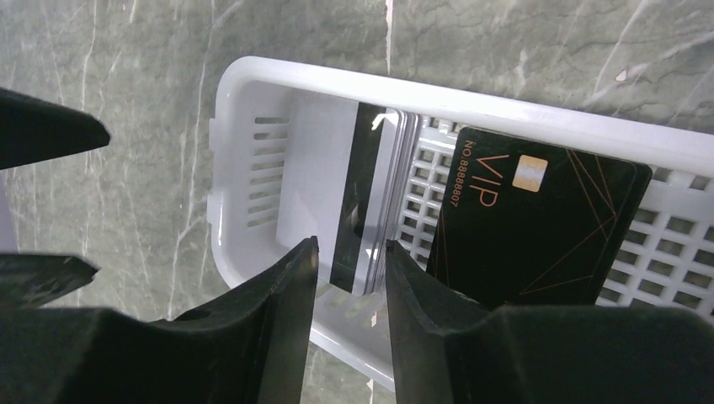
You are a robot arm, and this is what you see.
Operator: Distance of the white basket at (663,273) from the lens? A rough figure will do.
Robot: around 12 centimeters
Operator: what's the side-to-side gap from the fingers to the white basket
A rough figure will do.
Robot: right: 10 centimeters
